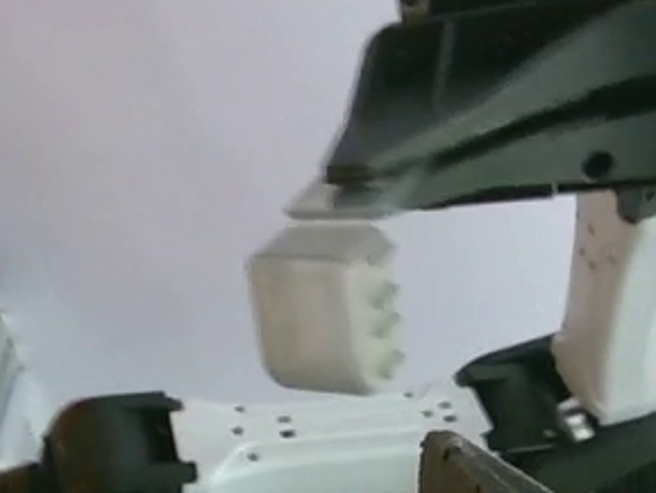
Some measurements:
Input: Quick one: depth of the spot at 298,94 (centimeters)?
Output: 77.8
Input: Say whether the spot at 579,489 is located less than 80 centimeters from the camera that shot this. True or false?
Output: True.
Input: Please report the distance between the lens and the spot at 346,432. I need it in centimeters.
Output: 52.2
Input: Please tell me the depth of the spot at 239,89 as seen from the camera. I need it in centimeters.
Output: 76.6
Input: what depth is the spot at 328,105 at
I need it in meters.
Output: 0.786
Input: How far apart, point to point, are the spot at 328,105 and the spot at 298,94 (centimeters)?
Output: 2.8
